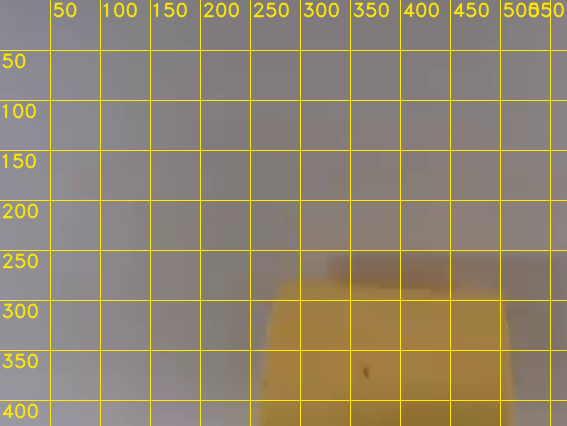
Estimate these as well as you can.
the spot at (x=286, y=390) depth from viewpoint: 8cm
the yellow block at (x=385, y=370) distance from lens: 8cm
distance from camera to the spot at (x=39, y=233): 10cm
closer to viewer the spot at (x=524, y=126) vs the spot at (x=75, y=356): The spot at (x=524, y=126)
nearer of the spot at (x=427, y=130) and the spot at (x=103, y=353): The spot at (x=427, y=130)
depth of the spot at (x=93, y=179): 10cm
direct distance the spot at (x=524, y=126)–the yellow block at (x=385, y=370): 4cm
